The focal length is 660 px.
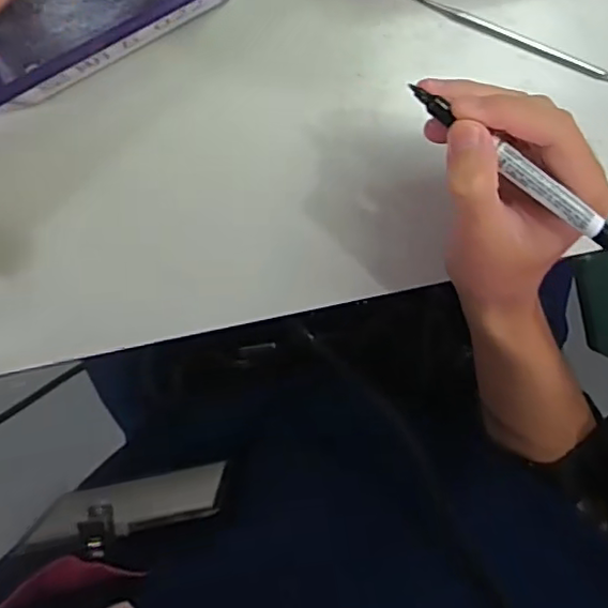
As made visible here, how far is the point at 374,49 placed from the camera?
36.2 cm

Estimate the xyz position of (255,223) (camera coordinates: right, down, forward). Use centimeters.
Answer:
(-2.8, -4.9, 39.0)

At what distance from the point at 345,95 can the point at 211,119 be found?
0.078 meters

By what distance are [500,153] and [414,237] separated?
103mm

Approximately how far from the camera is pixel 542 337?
0.361 m

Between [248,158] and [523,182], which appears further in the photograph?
[248,158]

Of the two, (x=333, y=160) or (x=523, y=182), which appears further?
(x=333, y=160)

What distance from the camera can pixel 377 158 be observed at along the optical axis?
14.39 inches

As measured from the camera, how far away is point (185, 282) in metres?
0.397

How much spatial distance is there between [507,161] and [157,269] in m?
0.214

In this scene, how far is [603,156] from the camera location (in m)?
0.390

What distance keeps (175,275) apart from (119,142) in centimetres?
8.2

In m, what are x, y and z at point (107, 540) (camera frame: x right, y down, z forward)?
(-0.089, 0.107, 0.347)

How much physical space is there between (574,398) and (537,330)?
0.067 m

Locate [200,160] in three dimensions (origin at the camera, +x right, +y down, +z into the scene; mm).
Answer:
(-59, -84, 382)

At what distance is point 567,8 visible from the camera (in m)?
0.366

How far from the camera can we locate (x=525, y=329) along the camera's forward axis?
1.160 ft

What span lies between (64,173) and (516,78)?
267 mm

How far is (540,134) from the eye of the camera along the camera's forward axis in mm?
264

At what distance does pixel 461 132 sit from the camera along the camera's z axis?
26.9 cm
